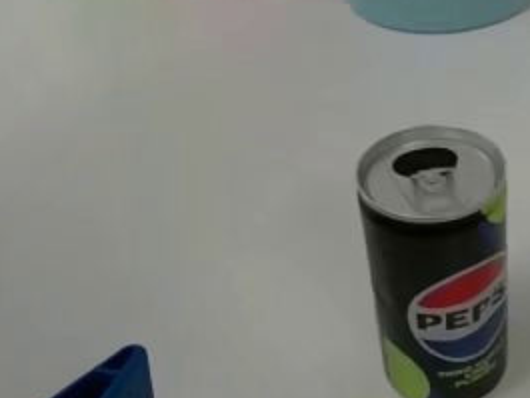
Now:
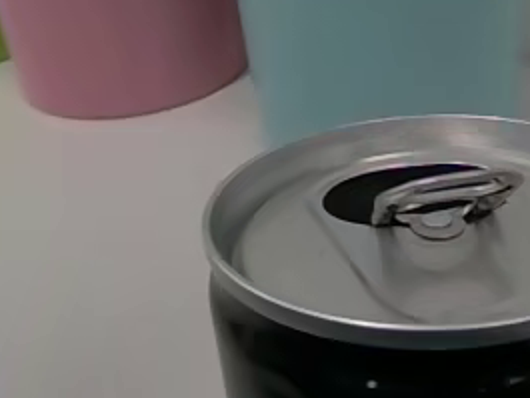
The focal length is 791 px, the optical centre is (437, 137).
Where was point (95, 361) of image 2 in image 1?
[245, 123]
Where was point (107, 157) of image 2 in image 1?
[240, 11]
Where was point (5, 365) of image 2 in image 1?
[191, 124]
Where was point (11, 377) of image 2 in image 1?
[196, 130]
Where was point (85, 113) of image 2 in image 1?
out of view
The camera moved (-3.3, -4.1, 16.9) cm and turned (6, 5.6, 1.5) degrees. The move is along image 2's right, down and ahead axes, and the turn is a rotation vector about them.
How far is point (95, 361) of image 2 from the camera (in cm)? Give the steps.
Same point in image 1: (245, 123)
Lens distortion: small
Without the rotation = (245, 123) rotated by (-6, -5.6, -1.5) degrees = (161, 213)
Disparity in y = 213 - 361 = -148 px
Pixels from centre = 213 - 137 = 76 px
Depth = (focal length × move down - pixels from centre × move ahead) / disparity = (791 × (-4.1) - 76 × 16.9) / (-148) = (-3243.1 - 1284.4) / (-148) = -4527.5 / (-148) = 30.6 cm
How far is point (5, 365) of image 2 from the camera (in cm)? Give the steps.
Same point in image 1: (191, 124)
Lens distortion: too large to triangulate
Estimated depth ≈ 30.0 cm
